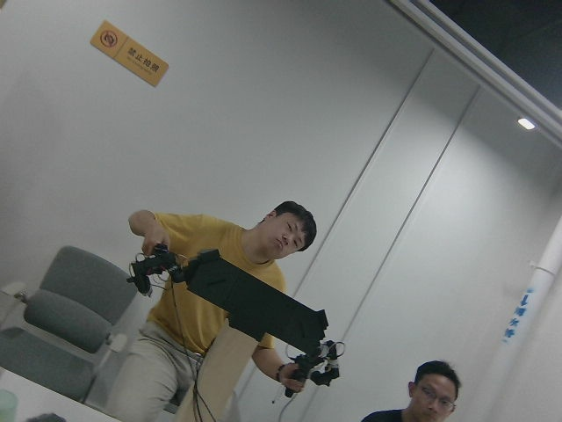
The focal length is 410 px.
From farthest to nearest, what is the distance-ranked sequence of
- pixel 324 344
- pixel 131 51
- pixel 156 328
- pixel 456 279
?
pixel 456 279, pixel 131 51, pixel 156 328, pixel 324 344

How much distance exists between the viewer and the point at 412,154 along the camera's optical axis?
8.859ft

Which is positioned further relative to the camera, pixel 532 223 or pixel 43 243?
pixel 532 223

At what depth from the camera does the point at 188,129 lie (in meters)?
2.383

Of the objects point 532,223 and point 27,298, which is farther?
point 532,223

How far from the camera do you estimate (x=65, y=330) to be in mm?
2028

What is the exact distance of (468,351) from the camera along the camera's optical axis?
9.174 ft

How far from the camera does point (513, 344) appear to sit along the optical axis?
2466 millimetres

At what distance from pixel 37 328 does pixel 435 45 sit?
7.569 ft

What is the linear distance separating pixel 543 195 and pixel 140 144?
2758 mm

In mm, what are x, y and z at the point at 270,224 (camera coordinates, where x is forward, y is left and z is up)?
(1514, 39, -41)

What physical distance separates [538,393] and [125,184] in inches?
104.70

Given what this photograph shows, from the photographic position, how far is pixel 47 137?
2.219 meters

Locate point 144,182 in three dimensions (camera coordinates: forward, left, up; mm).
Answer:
(2337, 784, 178)

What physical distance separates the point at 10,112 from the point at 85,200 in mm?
600

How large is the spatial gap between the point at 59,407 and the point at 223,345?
17.85 inches

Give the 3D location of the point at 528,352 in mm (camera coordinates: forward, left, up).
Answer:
(2492, -1512, -855)

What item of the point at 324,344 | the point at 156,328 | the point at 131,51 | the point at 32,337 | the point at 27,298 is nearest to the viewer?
the point at 324,344

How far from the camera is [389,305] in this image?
8.795 feet

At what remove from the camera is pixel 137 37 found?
2310 mm

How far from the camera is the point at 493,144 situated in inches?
111.30

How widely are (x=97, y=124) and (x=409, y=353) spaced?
239.3cm

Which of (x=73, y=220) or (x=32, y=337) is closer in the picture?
(x=32, y=337)
